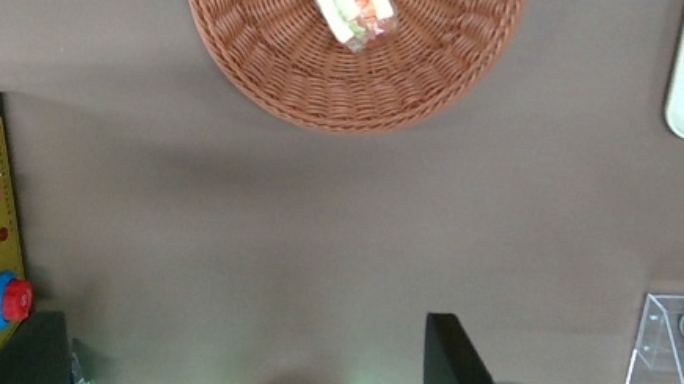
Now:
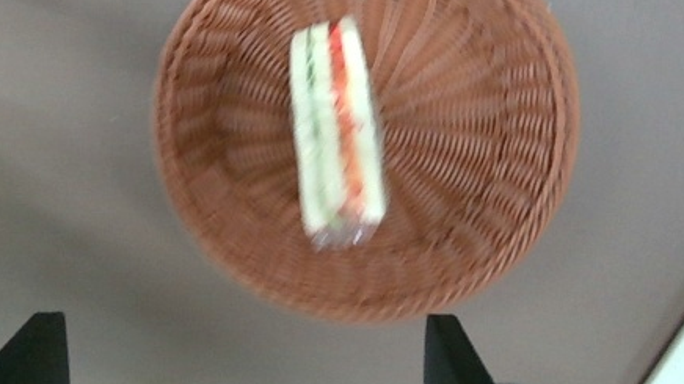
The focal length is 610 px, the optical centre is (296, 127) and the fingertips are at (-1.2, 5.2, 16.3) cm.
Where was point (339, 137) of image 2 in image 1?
out of view
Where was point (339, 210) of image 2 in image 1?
[358, 20]
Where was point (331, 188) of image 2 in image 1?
[347, 8]
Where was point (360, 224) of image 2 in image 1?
[377, 23]
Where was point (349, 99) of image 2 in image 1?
out of view
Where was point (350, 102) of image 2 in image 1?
out of view
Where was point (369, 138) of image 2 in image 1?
out of view
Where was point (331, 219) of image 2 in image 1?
[355, 30]
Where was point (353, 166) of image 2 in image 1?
out of view
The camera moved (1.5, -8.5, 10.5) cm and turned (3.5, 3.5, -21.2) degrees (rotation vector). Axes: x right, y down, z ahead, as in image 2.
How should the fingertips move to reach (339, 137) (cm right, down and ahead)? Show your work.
In image 1: out of view, so can't triangulate
Depth by eye ≈ 37.7 cm
Right of the camera = (x - centre x) · depth / focal length = (339 - 296) · 37.7 / 610 = 2.7 cm
Down from the camera = (y - centre y) · depth / focal length = (137 - 127) · 37.7 / 610 = 0.6 cm
Offset = (right, down, depth) - fingertips = (2.7, 0.6, 37.7) - (-1.2, 5.2, 16.3) = (3.9, -4.6, 21.4) cm
Between the fingers? no
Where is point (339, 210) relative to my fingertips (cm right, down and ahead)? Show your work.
In image 1: (358, 20)
Lens distortion: small
Without the rotation = (358, 20) rotated by (-3.5, -3.5, 21.2) degrees = (348, 80)
Parallax in y = 80 - 210 = -130 px
Pixels from centre = 80 - 127 = -47 px
Depth = (focal length · move down - pixels from centre · move ahead) / parallax = (610 · (-8.5) - (-47) · 10.5) / (-130) = (-5185 - (-493.5)) / (-130) = -4691.5 / (-130) = 36.1 cm
Right of the camera = (x - centre x) · depth / focal length = (339 - 296) · 36.1 / 610 = 2.5 cm
Down from the camera = (y - centre y) · depth / focal length = (210 - 127) · 36.1 / 610 = 4.9 cm
Offset = (right, down, depth) - fingertips = (2.5, 4.9, 36.1) - (-1.2, 5.2, 16.3) = (3.7, -0.3, 19.8) cm
Between the fingers? no
